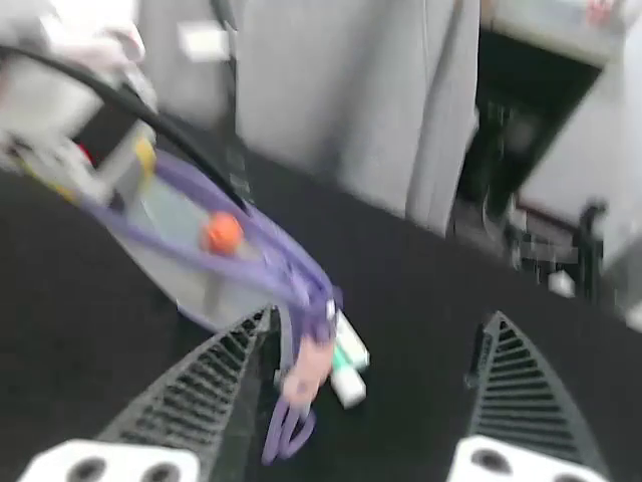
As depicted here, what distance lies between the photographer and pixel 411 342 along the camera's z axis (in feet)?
1.278

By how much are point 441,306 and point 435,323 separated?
0.021 meters

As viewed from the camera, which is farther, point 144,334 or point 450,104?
point 450,104

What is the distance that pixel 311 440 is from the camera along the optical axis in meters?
0.322

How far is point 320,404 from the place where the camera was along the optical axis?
34.4 cm

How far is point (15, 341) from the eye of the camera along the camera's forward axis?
325 millimetres

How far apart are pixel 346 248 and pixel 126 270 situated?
19.9 cm

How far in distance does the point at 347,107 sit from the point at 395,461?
0.435 metres

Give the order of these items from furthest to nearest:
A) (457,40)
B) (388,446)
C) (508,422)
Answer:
(457,40) > (388,446) > (508,422)

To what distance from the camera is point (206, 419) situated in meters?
0.087

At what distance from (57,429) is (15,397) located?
39mm

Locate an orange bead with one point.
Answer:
(223, 231)

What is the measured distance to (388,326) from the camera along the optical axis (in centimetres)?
39.6

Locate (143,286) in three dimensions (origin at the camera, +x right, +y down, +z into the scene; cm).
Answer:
(-14.1, 4.1, 37.4)

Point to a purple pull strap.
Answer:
(272, 432)

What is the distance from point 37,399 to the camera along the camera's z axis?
1.000 feet

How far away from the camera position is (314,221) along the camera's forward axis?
46.2cm

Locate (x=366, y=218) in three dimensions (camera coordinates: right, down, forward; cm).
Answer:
(5.4, -1.9, 47.9)

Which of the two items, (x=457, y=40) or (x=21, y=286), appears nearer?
(x=21, y=286)
